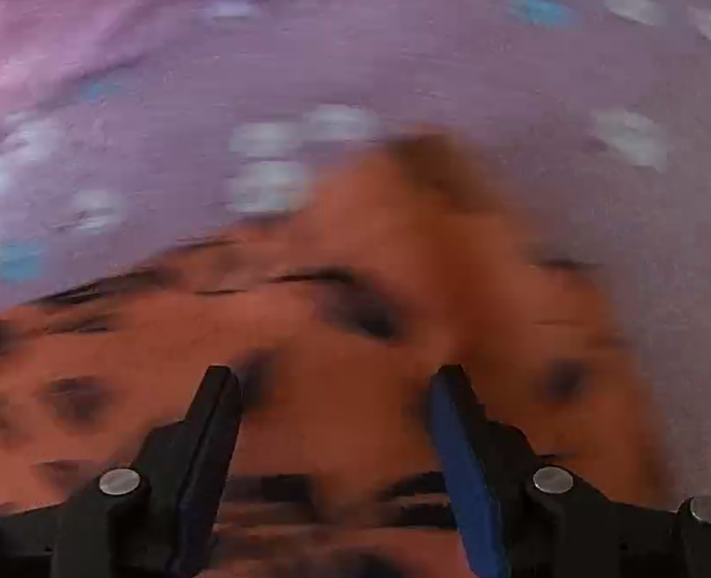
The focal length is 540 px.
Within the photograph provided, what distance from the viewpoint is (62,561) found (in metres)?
0.057

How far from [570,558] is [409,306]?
0.077m

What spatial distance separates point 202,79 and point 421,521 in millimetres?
196

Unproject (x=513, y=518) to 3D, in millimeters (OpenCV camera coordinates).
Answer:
(25, 37, 78)

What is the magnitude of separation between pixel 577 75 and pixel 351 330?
135 mm

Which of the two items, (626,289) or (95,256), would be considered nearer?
(626,289)

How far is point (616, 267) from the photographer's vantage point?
150 millimetres

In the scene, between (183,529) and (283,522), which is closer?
(183,529)

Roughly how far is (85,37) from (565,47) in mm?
237

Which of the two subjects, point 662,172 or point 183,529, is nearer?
point 183,529

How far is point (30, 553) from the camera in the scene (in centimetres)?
6.3

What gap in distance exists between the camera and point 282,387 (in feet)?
0.435

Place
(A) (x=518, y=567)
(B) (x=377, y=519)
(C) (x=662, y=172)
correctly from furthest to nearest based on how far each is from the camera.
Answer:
(C) (x=662, y=172) → (B) (x=377, y=519) → (A) (x=518, y=567)

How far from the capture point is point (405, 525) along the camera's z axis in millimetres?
109

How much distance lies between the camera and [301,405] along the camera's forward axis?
0.424 feet

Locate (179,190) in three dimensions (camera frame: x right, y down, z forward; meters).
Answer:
(-0.069, -0.038, 0.199)

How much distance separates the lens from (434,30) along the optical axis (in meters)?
0.204

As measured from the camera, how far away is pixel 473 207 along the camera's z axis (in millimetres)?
137

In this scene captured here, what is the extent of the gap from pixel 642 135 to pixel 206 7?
8.05 inches

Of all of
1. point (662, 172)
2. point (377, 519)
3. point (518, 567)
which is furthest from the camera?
point (662, 172)

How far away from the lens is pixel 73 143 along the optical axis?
0.213 meters

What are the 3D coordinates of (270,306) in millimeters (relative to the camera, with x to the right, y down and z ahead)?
(-23, 5, 145)

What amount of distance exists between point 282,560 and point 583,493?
68mm
